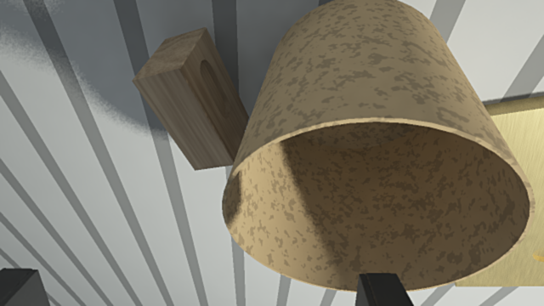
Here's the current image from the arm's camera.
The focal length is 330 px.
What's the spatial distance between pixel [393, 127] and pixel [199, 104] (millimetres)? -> 117mm
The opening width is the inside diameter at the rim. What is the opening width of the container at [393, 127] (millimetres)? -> 101mm
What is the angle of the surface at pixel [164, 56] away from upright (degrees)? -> 0 degrees
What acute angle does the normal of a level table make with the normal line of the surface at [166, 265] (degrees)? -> 0 degrees
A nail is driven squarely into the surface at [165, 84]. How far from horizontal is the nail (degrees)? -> 90 degrees
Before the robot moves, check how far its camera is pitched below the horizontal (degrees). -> 45 degrees
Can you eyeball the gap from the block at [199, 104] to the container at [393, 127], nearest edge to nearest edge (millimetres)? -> 18mm
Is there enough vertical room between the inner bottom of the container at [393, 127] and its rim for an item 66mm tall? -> Yes
